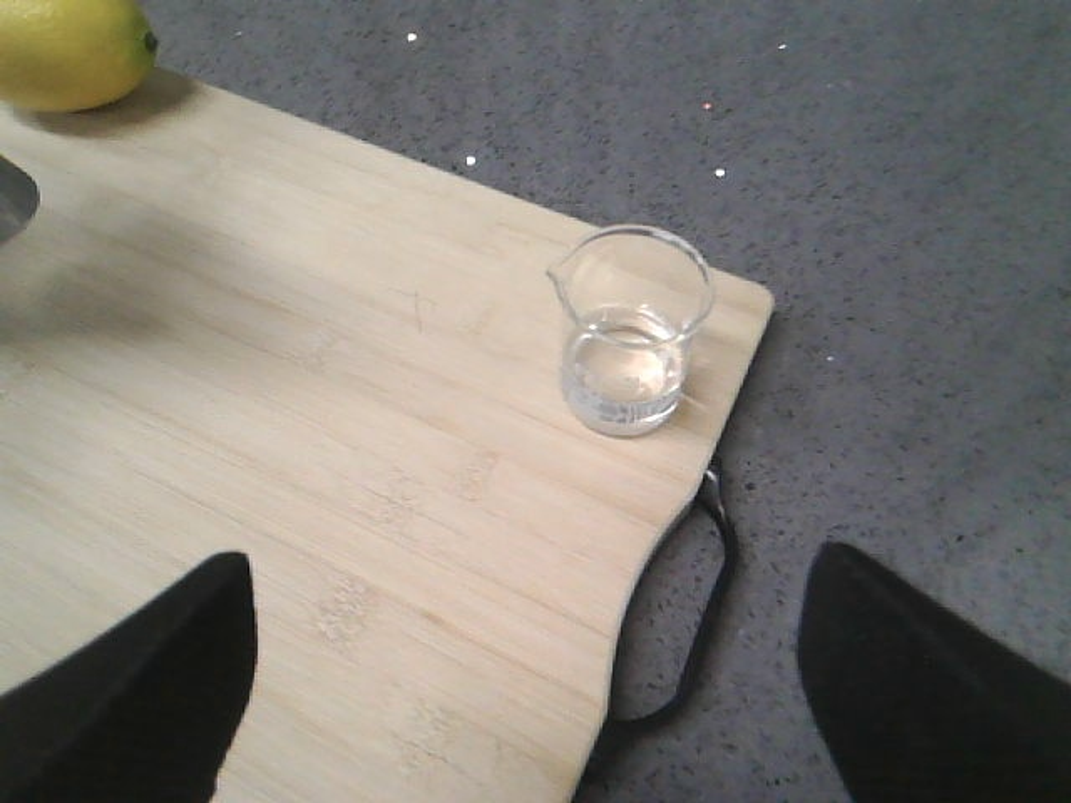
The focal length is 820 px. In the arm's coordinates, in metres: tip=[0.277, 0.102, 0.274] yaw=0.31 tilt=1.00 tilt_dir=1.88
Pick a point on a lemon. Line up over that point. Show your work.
Lemon: at (72, 54)
Spot straight below the gripper: (550, 795)
Error right in the picture ≈ -0.186 m
Error up in the picture ≈ 0.272 m
Picture right, in the arm's axes = (cos(yaw), sin(yaw)) = (cos(0.31), sin(0.31)) = (0.952, 0.305)
Picture up, in the arm's axes = (-sin(yaw), cos(yaw)) = (-0.305, 0.952)
Move = error right * picture right + error up * picture up = -0.186 * (0.952, 0.305) + 0.272 * (-0.305, 0.952) = (-0.260, 0.202) m
Goal = tip + move = (0.277, 0.102) + (-0.260, 0.202) = (0.017, 0.304) m
Distance to move = sqrt((-0.260)^2 + 0.202^2) = 0.329 m
Lined up already (within 0.02 m)? 0.329 >= 0.02, so no
